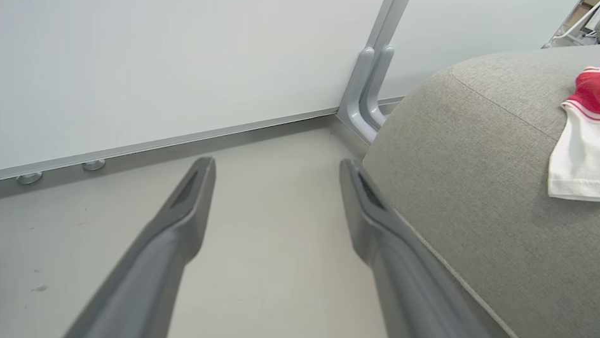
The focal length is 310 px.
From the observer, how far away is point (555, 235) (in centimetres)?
35.7

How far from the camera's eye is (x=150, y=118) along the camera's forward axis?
501 millimetres

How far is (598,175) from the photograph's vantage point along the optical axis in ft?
1.043

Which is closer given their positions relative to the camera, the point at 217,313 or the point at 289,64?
the point at 217,313

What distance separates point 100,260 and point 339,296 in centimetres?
37.5

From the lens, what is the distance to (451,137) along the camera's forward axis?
42.5 centimetres

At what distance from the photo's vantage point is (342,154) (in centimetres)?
78.1

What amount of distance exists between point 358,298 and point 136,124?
46.5cm

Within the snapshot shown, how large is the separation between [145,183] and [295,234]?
0.296 meters

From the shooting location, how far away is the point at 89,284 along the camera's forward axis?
41.8 cm

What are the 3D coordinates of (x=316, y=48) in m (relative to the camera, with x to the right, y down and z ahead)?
(0.035, -0.240, 0.609)

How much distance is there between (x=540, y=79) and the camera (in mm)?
428

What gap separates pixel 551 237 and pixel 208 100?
51.4 centimetres

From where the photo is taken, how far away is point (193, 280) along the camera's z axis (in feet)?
1.537

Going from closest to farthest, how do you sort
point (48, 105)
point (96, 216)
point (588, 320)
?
point (588, 320)
point (48, 105)
point (96, 216)

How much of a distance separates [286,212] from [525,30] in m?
1.079

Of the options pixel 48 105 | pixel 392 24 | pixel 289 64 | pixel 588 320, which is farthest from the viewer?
pixel 392 24

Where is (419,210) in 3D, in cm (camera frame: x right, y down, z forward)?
(17.6, 6.0, 48.0)

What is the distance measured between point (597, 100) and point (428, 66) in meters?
0.588

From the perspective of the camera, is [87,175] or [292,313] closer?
[292,313]

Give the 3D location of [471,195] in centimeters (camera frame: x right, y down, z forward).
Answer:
(21.7, 3.2, 41.5)

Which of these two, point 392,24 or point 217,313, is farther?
point 392,24

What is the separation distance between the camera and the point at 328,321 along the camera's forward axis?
19.25 inches
